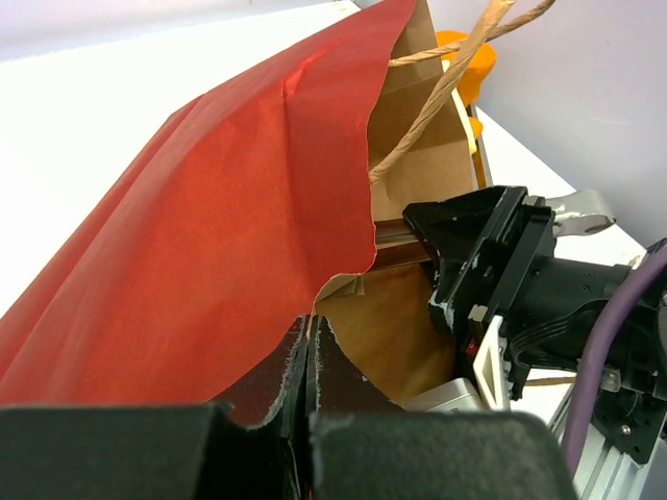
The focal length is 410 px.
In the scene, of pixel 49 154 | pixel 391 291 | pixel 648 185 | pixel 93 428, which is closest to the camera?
pixel 93 428

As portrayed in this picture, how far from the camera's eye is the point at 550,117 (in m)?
0.683

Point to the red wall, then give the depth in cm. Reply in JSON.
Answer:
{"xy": [210, 208], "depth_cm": 17.7}

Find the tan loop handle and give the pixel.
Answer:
(448, 84)

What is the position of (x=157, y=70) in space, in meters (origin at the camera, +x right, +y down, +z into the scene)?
(-0.240, -0.241, 0.530)

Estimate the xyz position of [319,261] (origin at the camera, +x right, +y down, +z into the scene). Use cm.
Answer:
(-0.9, 0.4, 16.9)

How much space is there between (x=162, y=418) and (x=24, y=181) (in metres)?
0.473

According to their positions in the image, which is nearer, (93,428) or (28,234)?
(93,428)

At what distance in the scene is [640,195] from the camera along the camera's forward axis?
0.645m

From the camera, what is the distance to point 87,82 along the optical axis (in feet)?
1.586

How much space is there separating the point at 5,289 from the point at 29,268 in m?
0.024

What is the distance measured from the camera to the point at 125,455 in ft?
0.101

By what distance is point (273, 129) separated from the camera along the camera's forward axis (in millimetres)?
187

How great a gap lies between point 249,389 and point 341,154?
107mm

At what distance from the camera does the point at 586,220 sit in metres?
0.249

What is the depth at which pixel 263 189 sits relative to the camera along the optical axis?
0.184 meters

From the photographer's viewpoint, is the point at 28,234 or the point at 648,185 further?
the point at 648,185

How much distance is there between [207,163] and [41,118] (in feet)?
1.260

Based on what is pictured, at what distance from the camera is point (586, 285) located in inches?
7.48
